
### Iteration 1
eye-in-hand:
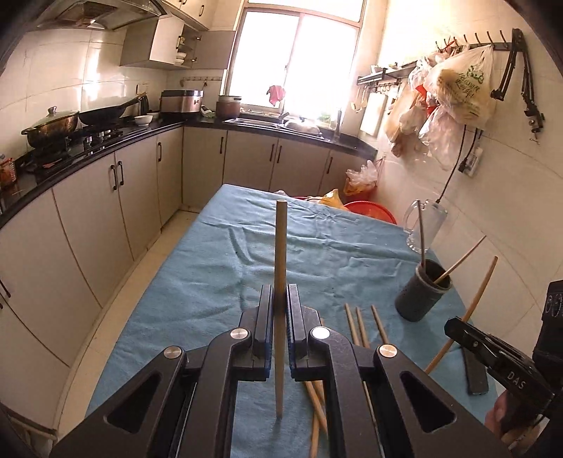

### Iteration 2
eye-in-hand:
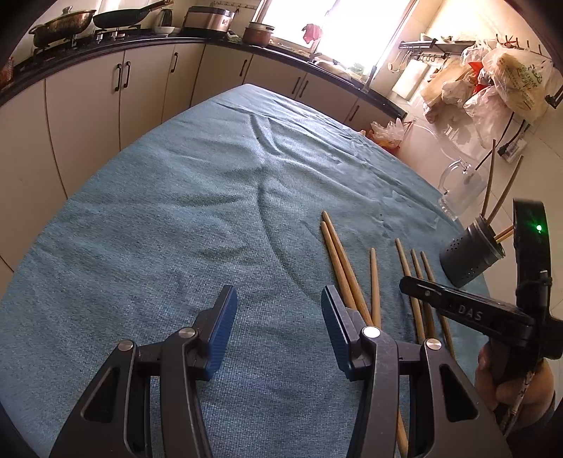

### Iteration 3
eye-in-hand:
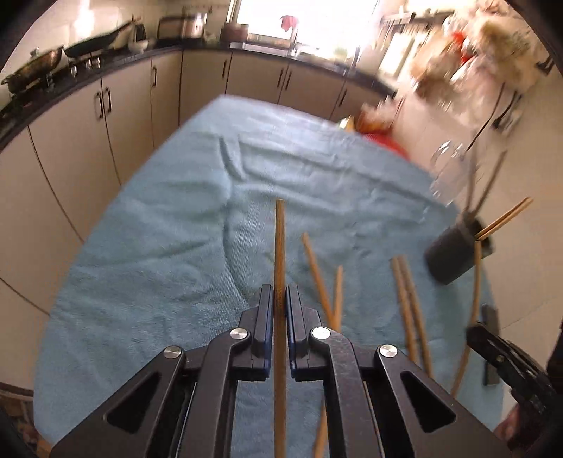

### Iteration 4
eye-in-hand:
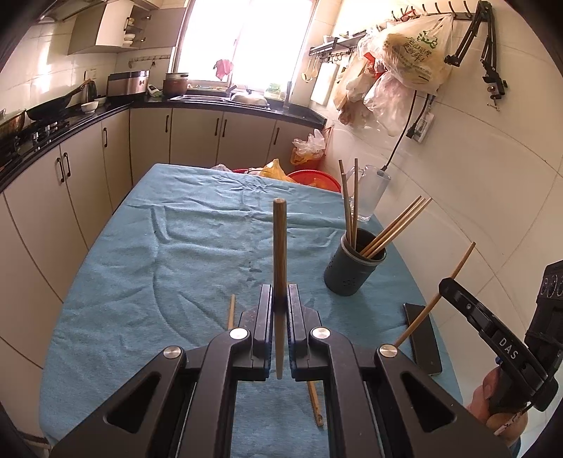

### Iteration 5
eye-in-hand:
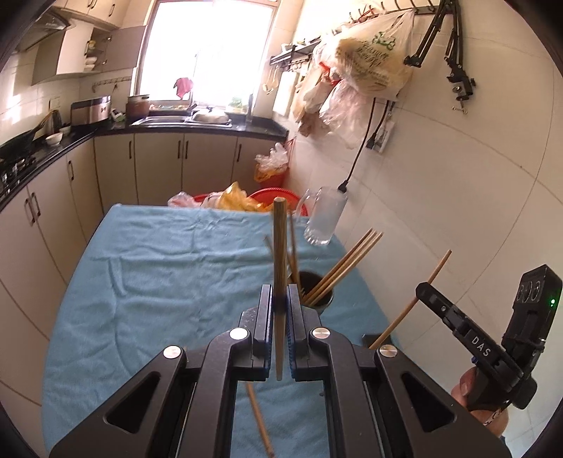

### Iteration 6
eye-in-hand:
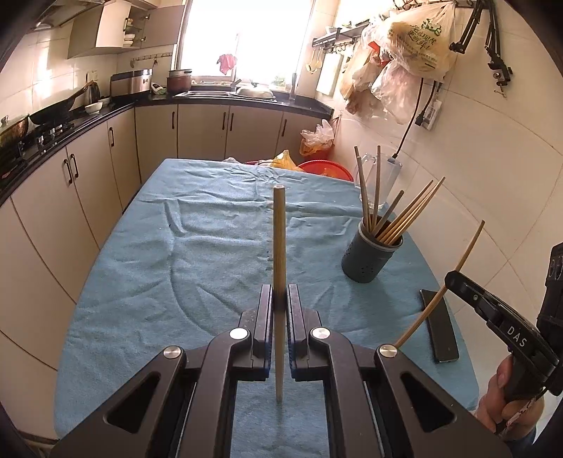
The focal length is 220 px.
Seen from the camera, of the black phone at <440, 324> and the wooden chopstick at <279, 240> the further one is the black phone.
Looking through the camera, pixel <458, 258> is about 446 millimeters away.
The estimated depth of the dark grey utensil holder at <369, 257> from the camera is 326 millimeters.
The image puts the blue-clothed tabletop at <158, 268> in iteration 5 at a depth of 400 millimeters.
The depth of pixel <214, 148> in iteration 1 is 1447 millimeters.
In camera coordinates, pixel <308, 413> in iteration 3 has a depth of 132 millimeters.
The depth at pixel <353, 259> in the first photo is 467 millimeters.
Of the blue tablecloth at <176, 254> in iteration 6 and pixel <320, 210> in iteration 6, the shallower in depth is the blue tablecloth at <176, 254> in iteration 6.
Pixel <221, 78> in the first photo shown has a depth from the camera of 1564 millimeters.
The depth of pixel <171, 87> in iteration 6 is 1297 millimeters.
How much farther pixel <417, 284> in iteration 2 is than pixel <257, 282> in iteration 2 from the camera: 31 millimeters.
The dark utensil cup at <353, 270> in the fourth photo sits 328 millimeters from the camera.
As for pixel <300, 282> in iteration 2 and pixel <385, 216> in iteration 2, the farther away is pixel <385, 216> in iteration 2.
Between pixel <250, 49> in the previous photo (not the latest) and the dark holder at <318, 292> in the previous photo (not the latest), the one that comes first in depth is the dark holder at <318, 292> in the previous photo (not the latest).
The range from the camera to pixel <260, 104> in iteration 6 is 1251 millimeters.
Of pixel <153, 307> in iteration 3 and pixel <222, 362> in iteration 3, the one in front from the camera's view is pixel <222, 362> in iteration 3.
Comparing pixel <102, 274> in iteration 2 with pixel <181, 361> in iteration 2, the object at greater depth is pixel <102, 274> in iteration 2.
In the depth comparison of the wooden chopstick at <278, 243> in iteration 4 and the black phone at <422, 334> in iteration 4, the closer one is the wooden chopstick.
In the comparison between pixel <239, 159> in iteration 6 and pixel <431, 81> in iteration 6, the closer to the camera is pixel <431, 81> in iteration 6.
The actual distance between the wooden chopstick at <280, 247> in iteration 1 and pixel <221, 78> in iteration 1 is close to 2121 millimeters.
